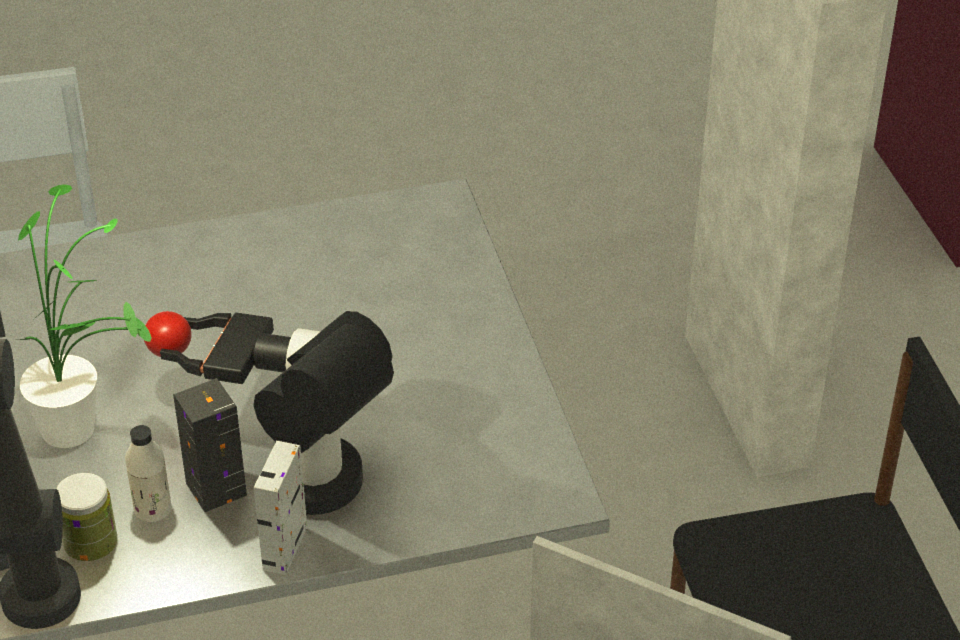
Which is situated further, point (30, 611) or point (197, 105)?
point (197, 105)

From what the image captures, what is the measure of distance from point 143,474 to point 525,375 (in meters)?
0.650

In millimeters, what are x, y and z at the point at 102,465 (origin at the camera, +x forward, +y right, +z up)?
(2989, -576, -222)

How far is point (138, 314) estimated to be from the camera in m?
3.247

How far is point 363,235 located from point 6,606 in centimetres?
97.3

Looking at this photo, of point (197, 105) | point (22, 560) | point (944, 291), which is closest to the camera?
point (22, 560)

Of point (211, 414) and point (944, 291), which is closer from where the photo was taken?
point (211, 414)

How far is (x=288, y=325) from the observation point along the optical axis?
3.227m

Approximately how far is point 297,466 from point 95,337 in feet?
1.931

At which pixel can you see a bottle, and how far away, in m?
(147, 476), 2.840 m

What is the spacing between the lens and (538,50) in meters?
5.503

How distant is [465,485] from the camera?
295.9 cm

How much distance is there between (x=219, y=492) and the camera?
2.906 meters

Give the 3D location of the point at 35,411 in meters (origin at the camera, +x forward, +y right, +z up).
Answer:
(2.958, -0.671, -0.138)

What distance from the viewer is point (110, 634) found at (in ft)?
12.960

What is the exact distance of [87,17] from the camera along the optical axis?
562.6 cm

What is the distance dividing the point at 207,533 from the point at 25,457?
1.381ft

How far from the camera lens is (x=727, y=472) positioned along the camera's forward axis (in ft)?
14.064
